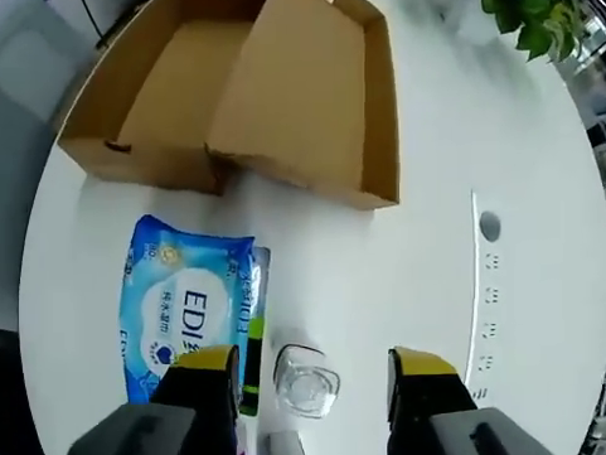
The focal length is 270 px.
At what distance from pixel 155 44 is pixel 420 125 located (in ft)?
1.199

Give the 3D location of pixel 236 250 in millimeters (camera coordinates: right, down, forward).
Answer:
(-51, 17, 198)

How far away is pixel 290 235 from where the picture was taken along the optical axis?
24.5cm

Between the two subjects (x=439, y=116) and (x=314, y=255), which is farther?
(x=439, y=116)

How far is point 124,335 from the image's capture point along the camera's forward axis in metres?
0.177

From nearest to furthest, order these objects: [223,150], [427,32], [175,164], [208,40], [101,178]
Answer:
[223,150] → [175,164] → [101,178] → [208,40] → [427,32]

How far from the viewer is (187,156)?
0.562ft

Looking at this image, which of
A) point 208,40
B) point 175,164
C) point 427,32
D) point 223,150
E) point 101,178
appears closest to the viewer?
point 223,150

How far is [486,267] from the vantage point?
0.264 meters

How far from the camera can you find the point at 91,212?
223 mm

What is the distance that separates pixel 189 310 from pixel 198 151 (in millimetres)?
118

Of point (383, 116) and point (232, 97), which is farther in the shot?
point (383, 116)

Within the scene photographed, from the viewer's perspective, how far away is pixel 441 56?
343 millimetres

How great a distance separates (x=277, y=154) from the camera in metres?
0.195

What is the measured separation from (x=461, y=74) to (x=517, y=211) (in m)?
0.245

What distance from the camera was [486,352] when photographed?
9.48 inches

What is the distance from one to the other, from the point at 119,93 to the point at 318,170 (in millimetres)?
242

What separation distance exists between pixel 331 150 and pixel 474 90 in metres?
0.319

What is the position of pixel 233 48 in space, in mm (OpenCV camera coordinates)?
(-94, -236, 287)

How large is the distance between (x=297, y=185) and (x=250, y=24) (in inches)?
10.64

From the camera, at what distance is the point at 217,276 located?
0.194 meters

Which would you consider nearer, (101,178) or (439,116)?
(101,178)

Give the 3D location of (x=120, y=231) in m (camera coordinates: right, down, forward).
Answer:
(-0.185, 0.004, 0.225)
